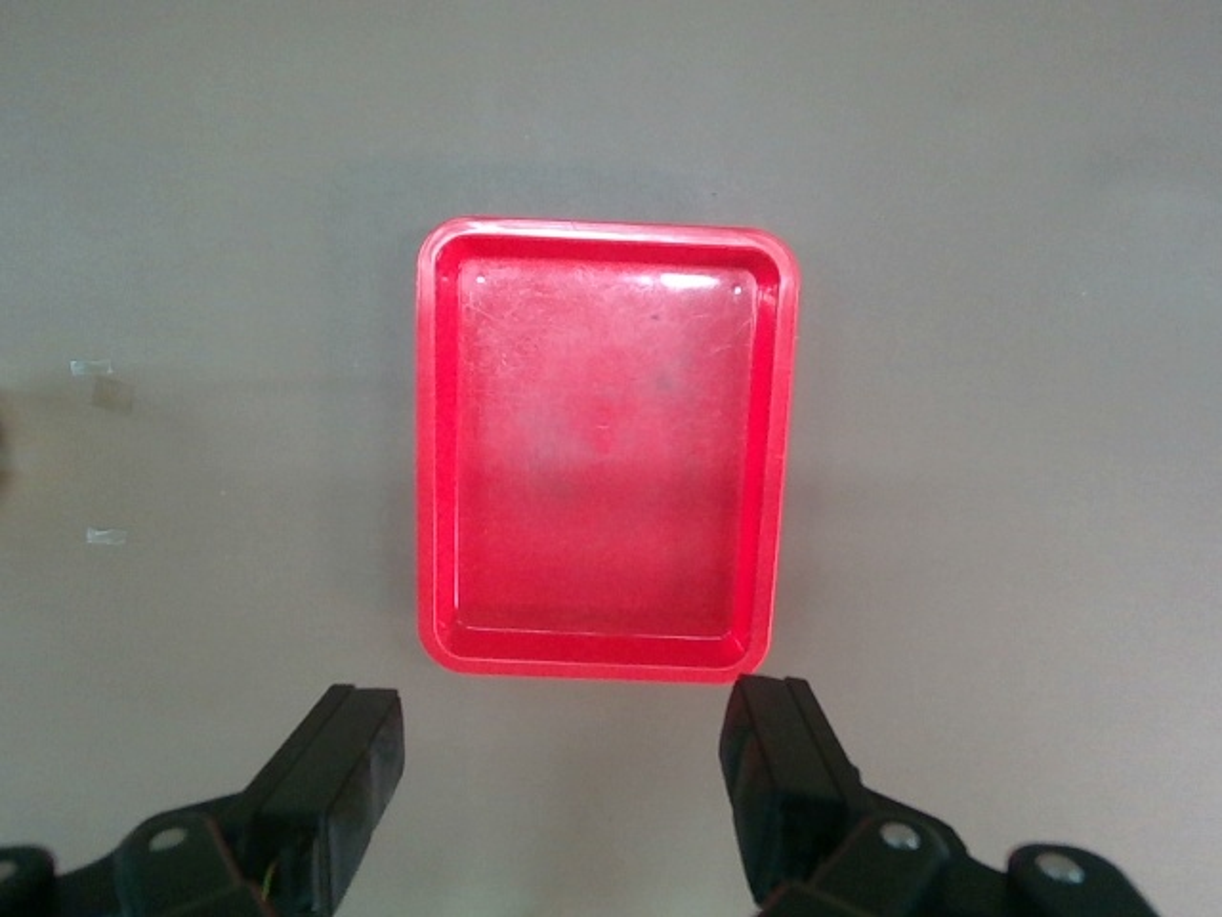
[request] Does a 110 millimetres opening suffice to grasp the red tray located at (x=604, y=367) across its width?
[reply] No.
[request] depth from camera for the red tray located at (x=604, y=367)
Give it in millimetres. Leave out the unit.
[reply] 548
